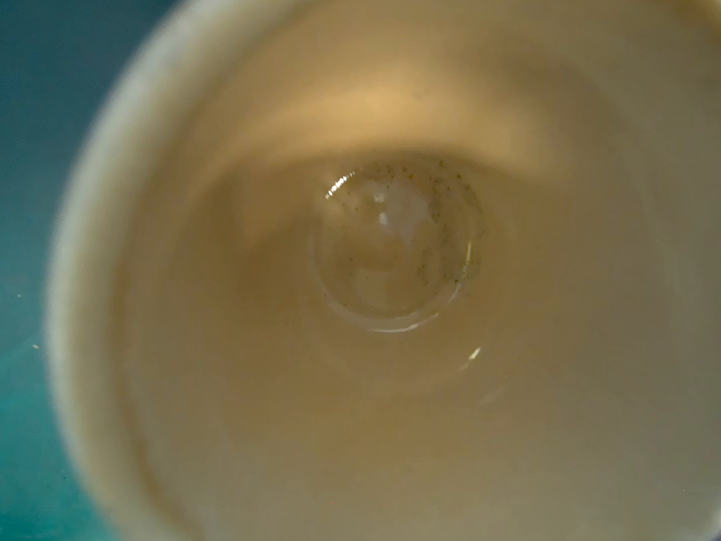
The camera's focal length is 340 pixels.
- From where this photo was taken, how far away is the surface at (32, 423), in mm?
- Roughly 137 mm from the viewpoint.
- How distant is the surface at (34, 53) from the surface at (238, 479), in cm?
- roughly 12.8 cm
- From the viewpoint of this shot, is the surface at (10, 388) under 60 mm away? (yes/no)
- No.
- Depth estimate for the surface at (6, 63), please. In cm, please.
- Depth: 10.7 cm.
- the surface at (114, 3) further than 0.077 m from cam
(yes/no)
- Yes.
